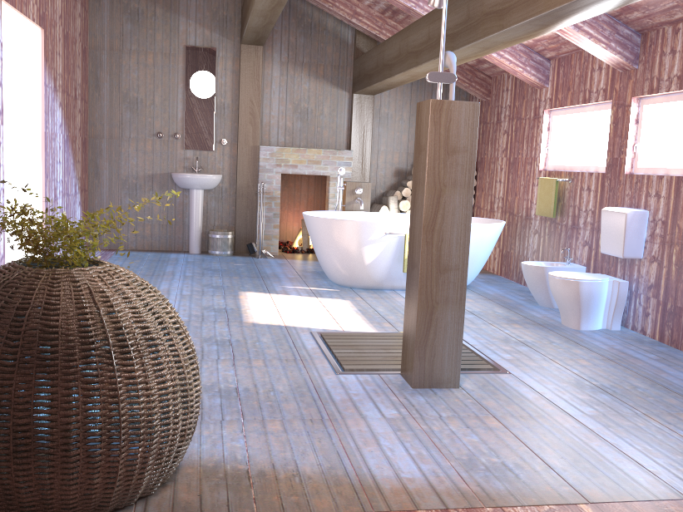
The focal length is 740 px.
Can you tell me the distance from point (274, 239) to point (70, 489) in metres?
6.75

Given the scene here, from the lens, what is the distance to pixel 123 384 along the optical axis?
7.39 ft

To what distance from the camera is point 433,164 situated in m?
3.69

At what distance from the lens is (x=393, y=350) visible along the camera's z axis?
4.56 m

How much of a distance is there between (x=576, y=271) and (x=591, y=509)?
3.93 meters

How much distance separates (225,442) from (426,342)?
1269 millimetres

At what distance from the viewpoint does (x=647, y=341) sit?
17.1ft

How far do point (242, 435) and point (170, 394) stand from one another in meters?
0.76

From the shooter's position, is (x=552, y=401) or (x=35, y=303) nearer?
(x=35, y=303)

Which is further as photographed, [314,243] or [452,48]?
[314,243]

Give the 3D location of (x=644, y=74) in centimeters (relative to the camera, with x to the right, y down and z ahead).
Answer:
(225, -135, 550)

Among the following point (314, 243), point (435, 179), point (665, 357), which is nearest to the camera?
point (435, 179)

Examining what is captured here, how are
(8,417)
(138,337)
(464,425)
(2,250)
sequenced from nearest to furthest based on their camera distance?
1. (8,417)
2. (138,337)
3. (464,425)
4. (2,250)

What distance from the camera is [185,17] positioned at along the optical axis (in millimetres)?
8560

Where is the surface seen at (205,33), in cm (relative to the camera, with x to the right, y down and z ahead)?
(-159, -259, 862)

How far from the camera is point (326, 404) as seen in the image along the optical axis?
11.5ft

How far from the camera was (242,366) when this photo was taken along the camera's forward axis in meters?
4.07

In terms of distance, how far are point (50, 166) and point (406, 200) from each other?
404cm

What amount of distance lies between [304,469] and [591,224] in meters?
4.24

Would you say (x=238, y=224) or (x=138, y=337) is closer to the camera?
(x=138, y=337)

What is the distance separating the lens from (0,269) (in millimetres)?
2408

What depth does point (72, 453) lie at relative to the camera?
2.16 metres

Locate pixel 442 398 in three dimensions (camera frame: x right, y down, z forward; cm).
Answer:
(51, 71, 369)
